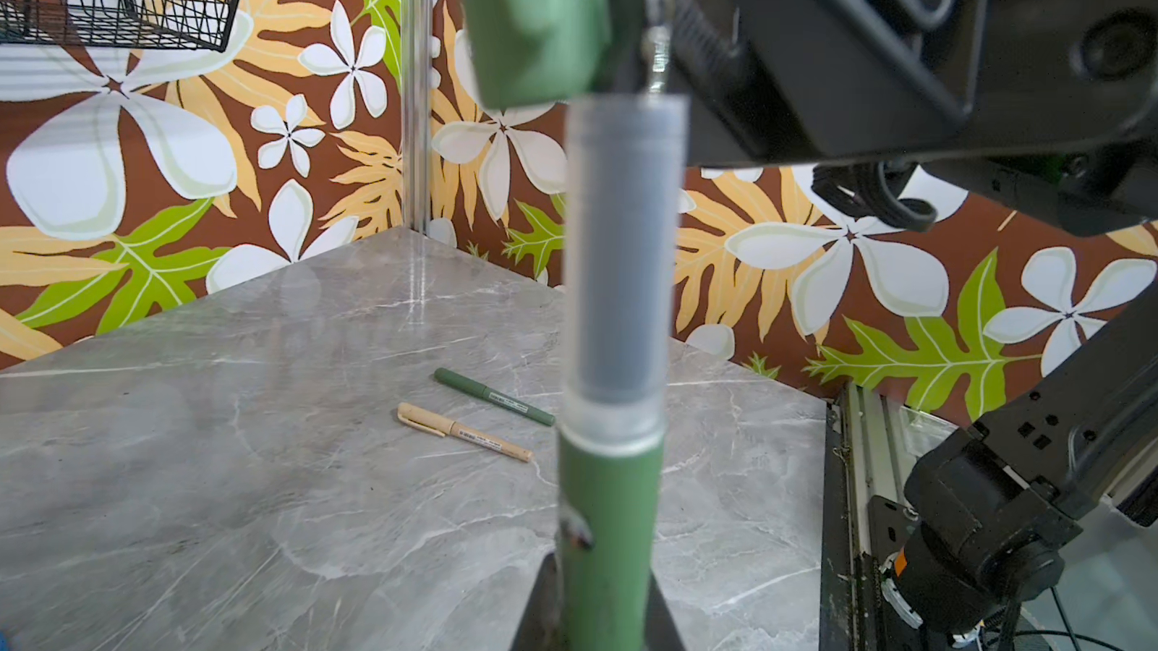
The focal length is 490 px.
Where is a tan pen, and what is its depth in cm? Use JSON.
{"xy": [423, 419], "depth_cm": 46.2}
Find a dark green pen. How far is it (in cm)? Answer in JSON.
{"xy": [457, 380], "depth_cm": 51.8}
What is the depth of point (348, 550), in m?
0.355
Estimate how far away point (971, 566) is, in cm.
32.6
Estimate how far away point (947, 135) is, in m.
0.074
